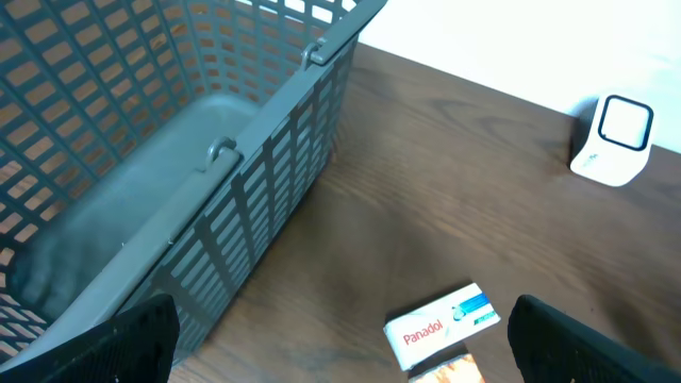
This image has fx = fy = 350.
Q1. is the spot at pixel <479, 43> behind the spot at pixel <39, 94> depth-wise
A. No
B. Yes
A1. B

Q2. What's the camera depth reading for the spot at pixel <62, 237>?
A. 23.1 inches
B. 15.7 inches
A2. B

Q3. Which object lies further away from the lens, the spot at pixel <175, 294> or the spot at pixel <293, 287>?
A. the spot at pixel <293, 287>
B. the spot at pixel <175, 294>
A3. A

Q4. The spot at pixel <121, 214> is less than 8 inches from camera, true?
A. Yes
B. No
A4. B

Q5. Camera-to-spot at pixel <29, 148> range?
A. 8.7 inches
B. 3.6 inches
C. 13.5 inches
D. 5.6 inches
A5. C

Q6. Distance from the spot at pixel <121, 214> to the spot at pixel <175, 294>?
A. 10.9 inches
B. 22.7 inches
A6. A

